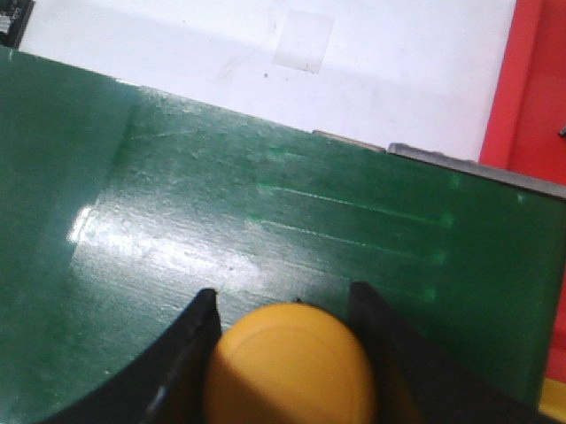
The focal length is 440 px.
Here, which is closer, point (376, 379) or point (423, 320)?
point (376, 379)

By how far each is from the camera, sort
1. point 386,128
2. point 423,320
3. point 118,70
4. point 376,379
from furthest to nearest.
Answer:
1. point 118,70
2. point 386,128
3. point 423,320
4. point 376,379

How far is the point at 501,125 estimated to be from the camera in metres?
0.220

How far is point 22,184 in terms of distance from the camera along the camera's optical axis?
0.623ft

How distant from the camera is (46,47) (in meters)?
0.285

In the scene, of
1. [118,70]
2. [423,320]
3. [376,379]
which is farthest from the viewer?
[118,70]

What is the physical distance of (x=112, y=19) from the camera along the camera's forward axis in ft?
0.942

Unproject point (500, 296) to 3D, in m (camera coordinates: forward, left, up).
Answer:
(0.167, -0.082, -0.032)

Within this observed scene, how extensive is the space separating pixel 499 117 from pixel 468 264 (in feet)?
0.305

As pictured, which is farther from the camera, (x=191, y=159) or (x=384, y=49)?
(x=384, y=49)

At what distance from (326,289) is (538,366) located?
81mm

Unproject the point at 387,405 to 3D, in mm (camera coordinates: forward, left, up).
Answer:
(84, -20, -37)

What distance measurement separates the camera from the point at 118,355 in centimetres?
17.2

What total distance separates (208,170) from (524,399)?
0.487 ft

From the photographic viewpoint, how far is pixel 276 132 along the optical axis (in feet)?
0.613

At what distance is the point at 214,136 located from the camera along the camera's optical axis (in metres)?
0.188

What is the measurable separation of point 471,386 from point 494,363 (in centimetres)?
10.8

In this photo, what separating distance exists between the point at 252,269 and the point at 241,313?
18mm

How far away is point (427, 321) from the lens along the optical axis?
0.167 metres

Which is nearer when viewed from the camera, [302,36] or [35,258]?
[35,258]

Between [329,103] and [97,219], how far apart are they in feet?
0.491

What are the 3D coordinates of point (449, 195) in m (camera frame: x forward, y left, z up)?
(0.176, -0.067, 0.007)

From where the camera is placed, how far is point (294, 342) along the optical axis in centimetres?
9.2
